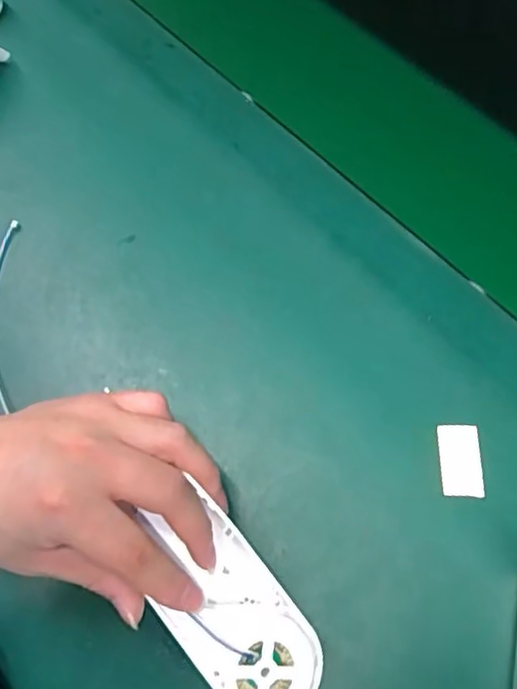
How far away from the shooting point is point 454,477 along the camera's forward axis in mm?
346

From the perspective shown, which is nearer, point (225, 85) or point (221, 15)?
point (225, 85)

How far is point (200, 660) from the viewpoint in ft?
0.987

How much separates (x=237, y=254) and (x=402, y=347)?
0.135 metres

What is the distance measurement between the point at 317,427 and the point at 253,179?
193mm

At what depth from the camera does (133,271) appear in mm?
428

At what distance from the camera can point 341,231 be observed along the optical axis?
40.7cm

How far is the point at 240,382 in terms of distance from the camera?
38.9 centimetres

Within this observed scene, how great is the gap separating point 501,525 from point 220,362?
0.194 m

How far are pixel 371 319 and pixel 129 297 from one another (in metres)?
0.168

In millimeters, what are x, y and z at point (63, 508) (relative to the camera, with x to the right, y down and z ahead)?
(-83, 69, 269)

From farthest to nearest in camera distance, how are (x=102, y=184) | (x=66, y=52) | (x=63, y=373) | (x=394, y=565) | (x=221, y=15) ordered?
(x=221, y=15)
(x=66, y=52)
(x=102, y=184)
(x=63, y=373)
(x=394, y=565)

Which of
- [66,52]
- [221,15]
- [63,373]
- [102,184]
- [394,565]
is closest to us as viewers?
[394,565]

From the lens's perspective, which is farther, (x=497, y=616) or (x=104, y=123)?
(x=104, y=123)

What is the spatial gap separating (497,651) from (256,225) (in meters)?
0.298

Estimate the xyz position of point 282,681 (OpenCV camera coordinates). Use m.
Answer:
(0.013, 0.159, 0.300)

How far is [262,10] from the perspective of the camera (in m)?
0.572

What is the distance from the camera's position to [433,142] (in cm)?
49.0

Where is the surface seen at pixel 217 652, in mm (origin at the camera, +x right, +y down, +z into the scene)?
(-18, 145, 299)

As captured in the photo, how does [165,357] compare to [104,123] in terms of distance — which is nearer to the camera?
[165,357]

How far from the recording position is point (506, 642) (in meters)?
0.311

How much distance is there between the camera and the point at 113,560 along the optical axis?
27.7 cm

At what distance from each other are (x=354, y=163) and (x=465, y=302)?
226 millimetres
